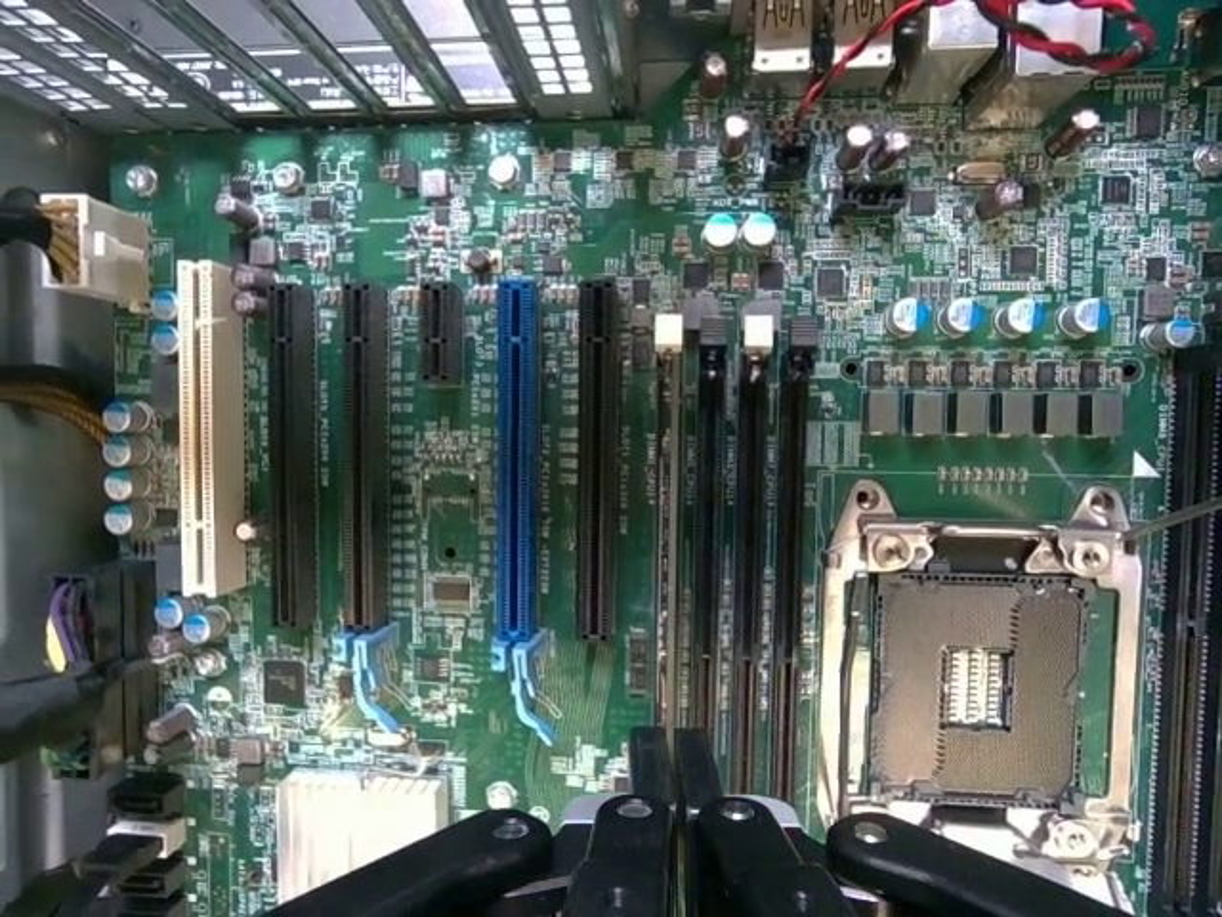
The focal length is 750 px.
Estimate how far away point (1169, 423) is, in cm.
18.2
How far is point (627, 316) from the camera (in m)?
0.194
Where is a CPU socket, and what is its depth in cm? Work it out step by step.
Position in the image: (974, 669)
Endpoints: (818, 686), (1136, 696)
Size in the image = √((1136 - 818)² + (696 - 686)²) = 318 px
True size ≈ 7.8 cm
Distance from the camera = focal length × true size / size in the image = 750 × 7.8 / 318 = 18.4 cm
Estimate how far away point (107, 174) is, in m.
0.207
